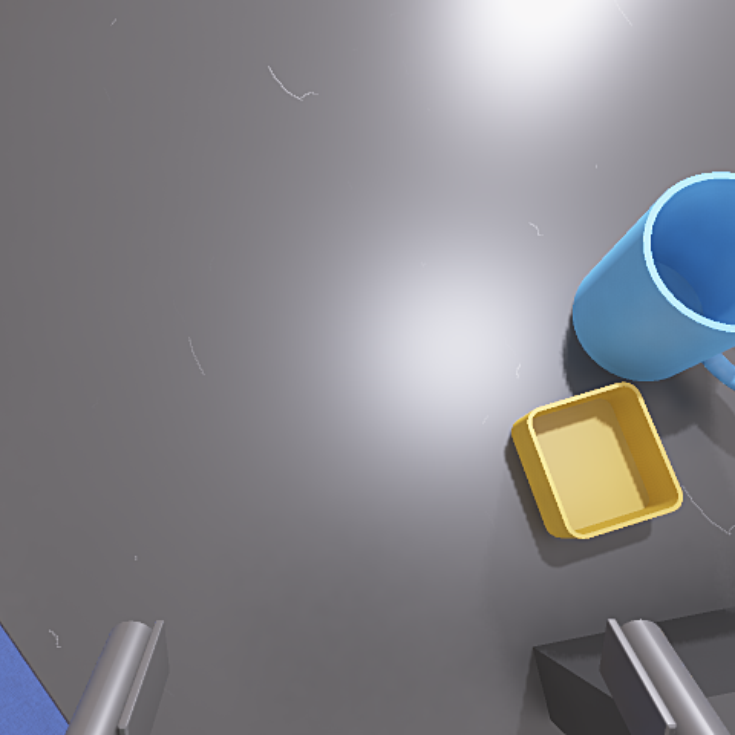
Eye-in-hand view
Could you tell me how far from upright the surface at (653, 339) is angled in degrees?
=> 0 degrees.
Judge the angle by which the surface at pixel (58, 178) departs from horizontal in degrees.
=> 0 degrees.
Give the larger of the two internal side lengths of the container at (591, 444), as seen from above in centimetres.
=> 6 cm.
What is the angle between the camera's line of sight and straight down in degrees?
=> 14 degrees.
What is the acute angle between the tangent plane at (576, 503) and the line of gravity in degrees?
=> 90 degrees.
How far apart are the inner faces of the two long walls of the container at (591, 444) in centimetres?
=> 5 cm.
